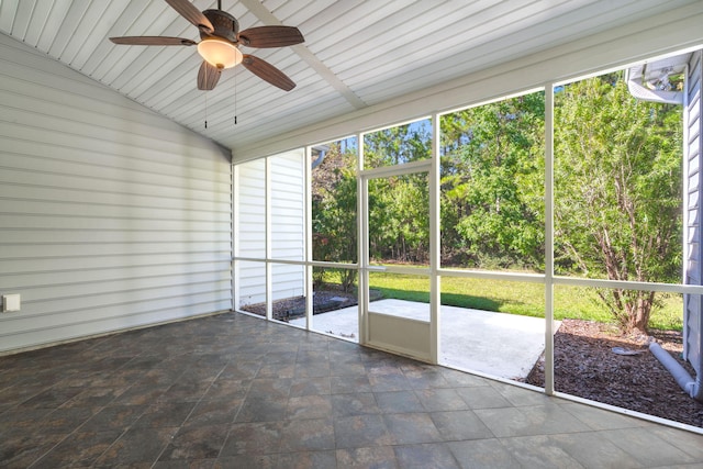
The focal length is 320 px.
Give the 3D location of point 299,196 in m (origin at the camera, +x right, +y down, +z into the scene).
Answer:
(-1.12, -0.83, 6.81)

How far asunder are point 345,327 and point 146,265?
3171 mm

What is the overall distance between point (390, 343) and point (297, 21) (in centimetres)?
346

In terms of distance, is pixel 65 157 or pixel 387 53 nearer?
pixel 387 53

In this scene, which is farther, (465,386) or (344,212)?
(344,212)

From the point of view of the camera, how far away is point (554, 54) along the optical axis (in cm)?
265

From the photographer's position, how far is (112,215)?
14.5 ft

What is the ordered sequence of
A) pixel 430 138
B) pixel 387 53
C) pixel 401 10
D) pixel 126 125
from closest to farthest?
pixel 401 10
pixel 387 53
pixel 430 138
pixel 126 125

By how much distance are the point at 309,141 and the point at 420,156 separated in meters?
1.74

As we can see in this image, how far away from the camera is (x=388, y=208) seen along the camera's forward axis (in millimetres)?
3859

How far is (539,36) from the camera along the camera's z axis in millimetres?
2543

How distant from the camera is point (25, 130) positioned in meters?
3.76

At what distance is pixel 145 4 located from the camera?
2.87 m

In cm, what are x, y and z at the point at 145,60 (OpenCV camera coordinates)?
(-243, -205, 372)

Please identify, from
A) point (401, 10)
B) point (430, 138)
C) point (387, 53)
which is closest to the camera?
point (401, 10)

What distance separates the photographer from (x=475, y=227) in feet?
17.4

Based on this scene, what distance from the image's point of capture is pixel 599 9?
2.23 m

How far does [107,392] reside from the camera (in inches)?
109

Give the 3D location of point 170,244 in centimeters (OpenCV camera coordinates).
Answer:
(-287, 16, 501)

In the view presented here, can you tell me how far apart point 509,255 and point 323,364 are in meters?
3.68

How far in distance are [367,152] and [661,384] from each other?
3969mm

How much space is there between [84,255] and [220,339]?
2107 millimetres
